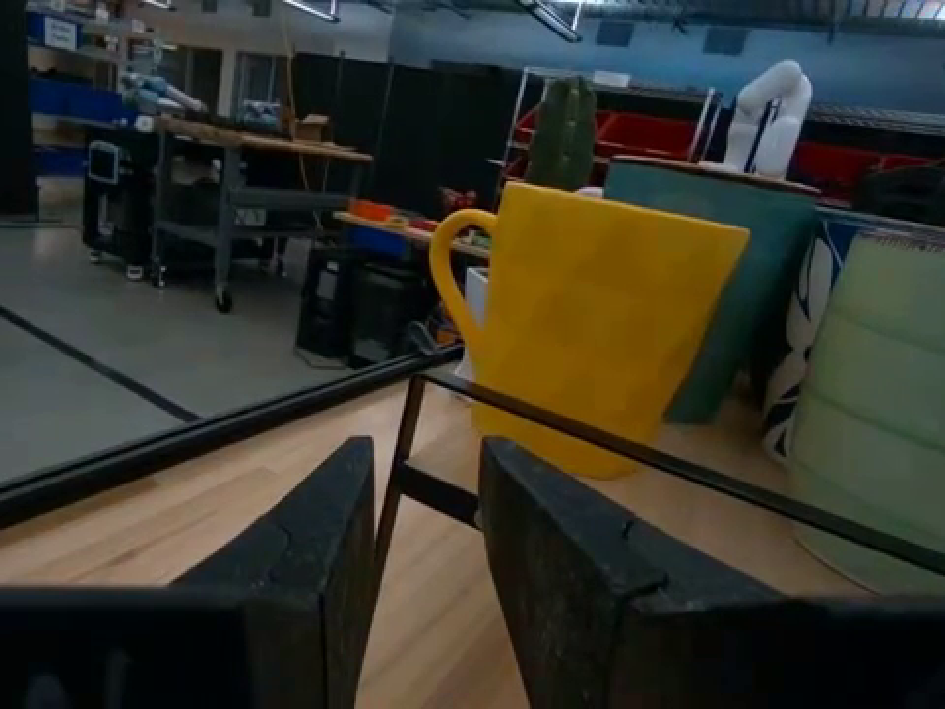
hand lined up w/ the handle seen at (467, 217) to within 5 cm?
Yes.
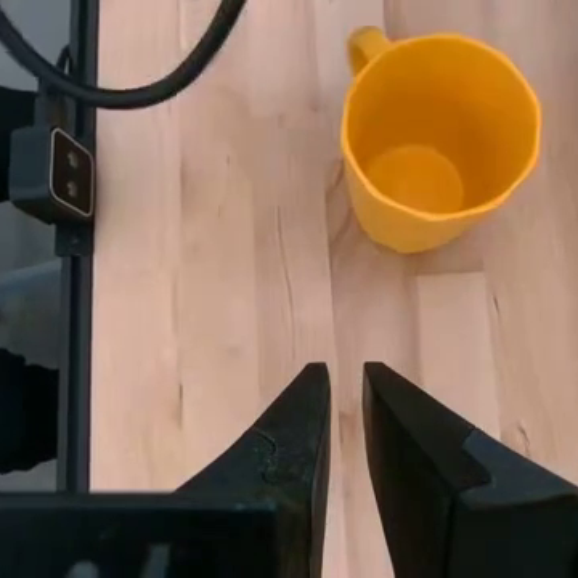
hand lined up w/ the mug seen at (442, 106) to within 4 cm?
No.
